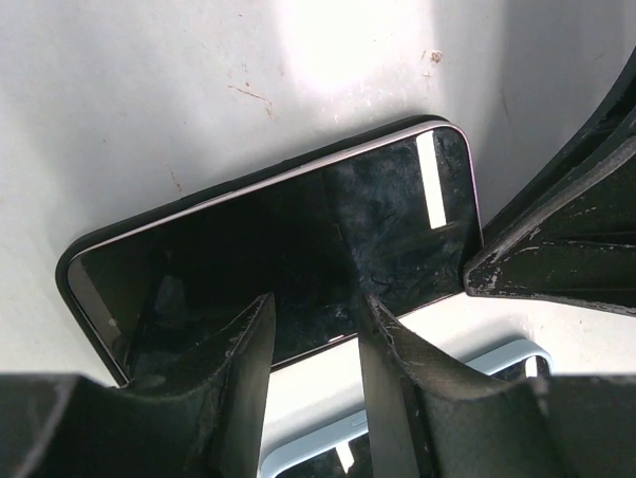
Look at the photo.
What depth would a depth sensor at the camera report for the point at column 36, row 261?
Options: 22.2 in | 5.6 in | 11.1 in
5.6 in
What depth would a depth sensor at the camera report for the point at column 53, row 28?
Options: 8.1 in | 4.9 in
4.9 in
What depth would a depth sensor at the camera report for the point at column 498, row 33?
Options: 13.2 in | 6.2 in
6.2 in
